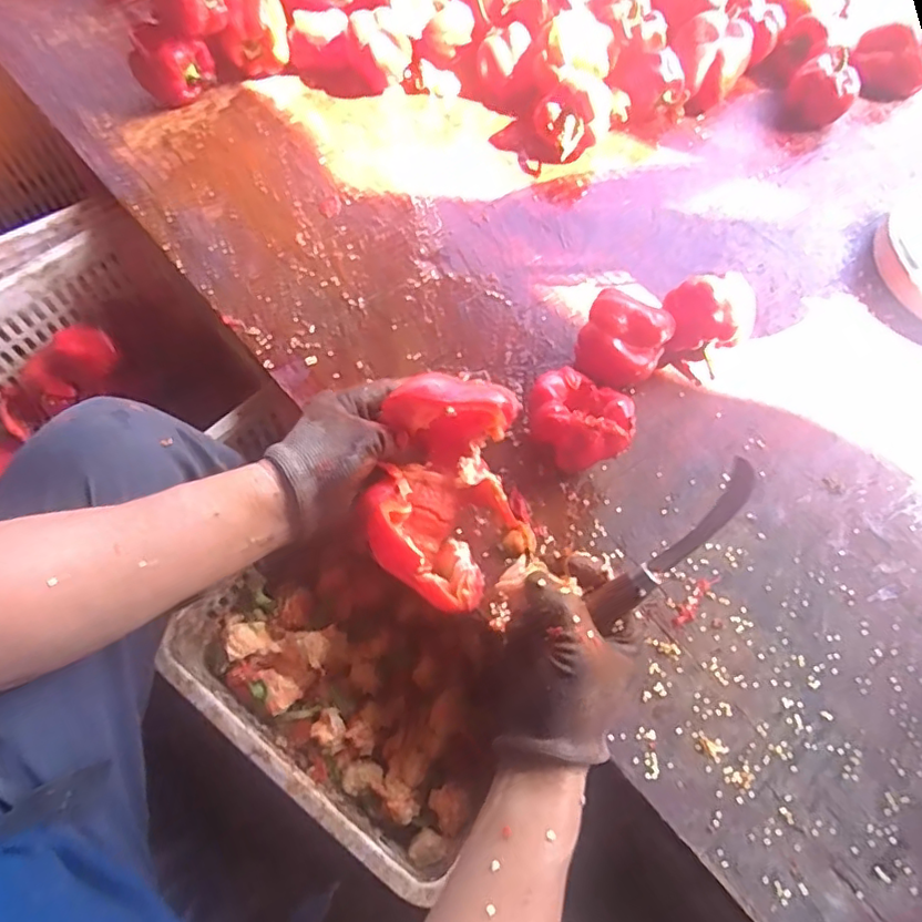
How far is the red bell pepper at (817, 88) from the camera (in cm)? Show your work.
Opposite edges: (823, 49), (822, 128)
True span ≈ 10.3 cm
Span in pixels = √((823 − 822)² + (128 − 49)²) = 79 px
Focal length ≈ 620 px
Depth = focal length × true span / span in pixels = 620 × 10.3 / 79 = 80.8 cm
